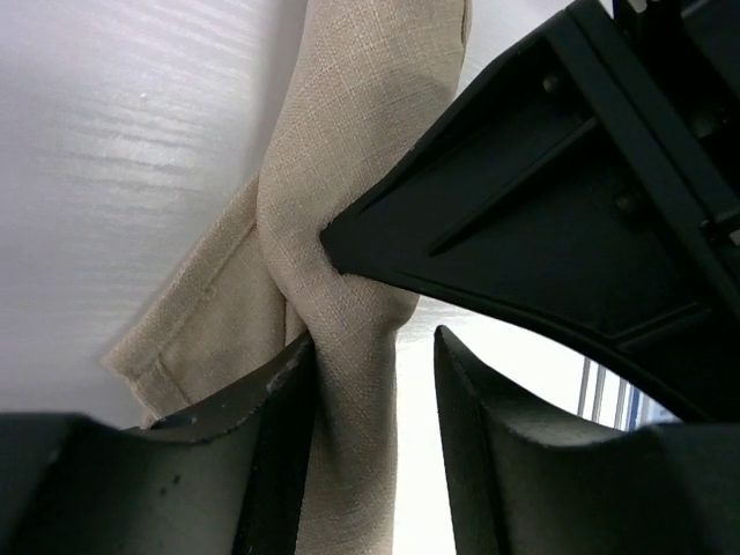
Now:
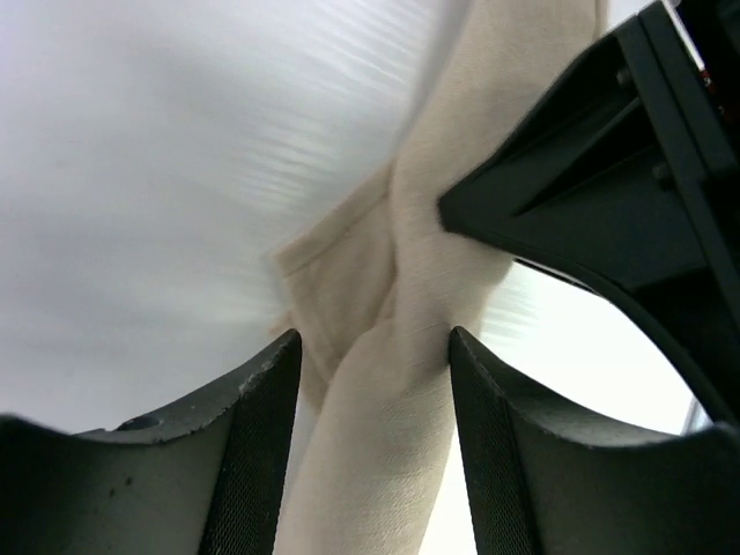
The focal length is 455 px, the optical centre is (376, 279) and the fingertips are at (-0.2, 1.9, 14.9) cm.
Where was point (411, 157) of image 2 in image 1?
[276, 185]
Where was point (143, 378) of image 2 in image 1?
out of view
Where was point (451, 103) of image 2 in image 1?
[317, 114]
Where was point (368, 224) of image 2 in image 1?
[233, 277]
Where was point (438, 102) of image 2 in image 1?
[299, 113]
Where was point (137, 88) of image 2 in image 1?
out of view
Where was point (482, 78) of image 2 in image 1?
[354, 81]
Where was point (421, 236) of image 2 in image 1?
[311, 281]
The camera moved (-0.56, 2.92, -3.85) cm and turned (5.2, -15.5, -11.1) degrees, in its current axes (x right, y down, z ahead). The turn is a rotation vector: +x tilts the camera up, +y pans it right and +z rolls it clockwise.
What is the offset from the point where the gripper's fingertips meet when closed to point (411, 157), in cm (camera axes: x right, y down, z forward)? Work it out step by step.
Same point in image 1: (276, 185)
Lens distortion: small
With the camera's turn undone = (276, 185) rotated by (-5.2, 15.5, 11.1) degrees = (416, 223)
Disparity in y = 223 - 157 = 66 px
Pixels from centre = 223 - 279 = -56 px
Depth = (focal length * move down - pixels from centre * move ahead) / disparity = (455 * 2.92 - (-56) * (-3.85)) / 66 = (1328.6 - 215.6) / 66 = 1113 / 66 = 16.9 cm
Right of the camera = (x - centre x) * depth / focal length = (411 - 376) * 16.9 / 455 = 1.3 cm
Down from the camera = (y - centre y) * depth / focal length = (157 - 279) * 16.9 / 455 = -4.5 cm
From the fingertips = (right, down, depth) - fingertips = (1.3, -4.5, 16.9) - (-0.2, 1.9, 14.9) = (1.5, -6.4, 2.0) cm
Between the fingers? no
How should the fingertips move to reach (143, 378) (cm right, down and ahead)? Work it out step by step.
Same point in image 1: out of view, so can't triangulate
Depth ~ 15.5 cm
Right of the camera = (x - centre x) * depth / focal length = (143 - 376) * 15.5 / 455 = -7.9 cm
Down from the camera = (y - centre y) * depth / focal length = (378 - 279) * 15.5 / 455 = 3.4 cm
From the fingertips = (right, down, depth) - fingertips = (-7.9, 3.4, 15.5) - (-0.2, 1.9, 14.9) = (-7.7, 1.5, 0.6) cm
Between the fingers? no
